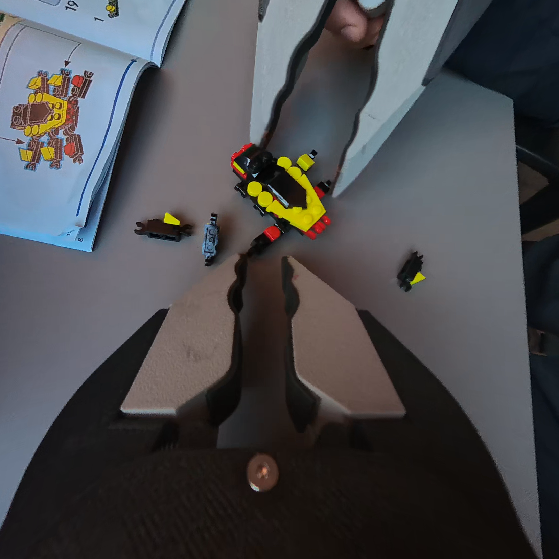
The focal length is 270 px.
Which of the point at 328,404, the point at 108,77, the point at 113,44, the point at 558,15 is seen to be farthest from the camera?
the point at 558,15

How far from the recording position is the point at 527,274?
26.8 centimetres

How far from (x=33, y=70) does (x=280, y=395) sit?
20.8 cm

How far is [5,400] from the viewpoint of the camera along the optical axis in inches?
4.32

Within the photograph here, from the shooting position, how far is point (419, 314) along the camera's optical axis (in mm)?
178

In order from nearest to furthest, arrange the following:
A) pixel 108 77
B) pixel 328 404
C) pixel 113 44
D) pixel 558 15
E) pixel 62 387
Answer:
1. pixel 328 404
2. pixel 62 387
3. pixel 108 77
4. pixel 113 44
5. pixel 558 15

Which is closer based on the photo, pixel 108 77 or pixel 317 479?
pixel 317 479

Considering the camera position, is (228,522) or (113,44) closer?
(228,522)

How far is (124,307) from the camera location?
132 mm

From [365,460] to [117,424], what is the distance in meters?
0.053

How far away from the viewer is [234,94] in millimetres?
182

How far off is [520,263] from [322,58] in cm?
21.5

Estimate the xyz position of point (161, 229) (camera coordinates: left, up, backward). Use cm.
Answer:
(6.1, 2.6, -13.8)

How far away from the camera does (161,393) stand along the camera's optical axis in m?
0.065

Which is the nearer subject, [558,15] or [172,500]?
[172,500]

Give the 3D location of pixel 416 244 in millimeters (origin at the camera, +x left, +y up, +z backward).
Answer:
(-93, 24, -192)

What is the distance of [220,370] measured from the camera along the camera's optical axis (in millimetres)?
72

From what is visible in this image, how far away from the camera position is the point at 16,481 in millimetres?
104

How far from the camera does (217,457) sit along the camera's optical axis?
51 millimetres

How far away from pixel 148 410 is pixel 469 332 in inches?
7.77

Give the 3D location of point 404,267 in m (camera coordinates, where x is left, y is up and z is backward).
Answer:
(-0.080, 0.007, -0.179)

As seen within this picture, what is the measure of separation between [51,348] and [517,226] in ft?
1.031

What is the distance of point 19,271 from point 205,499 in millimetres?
141
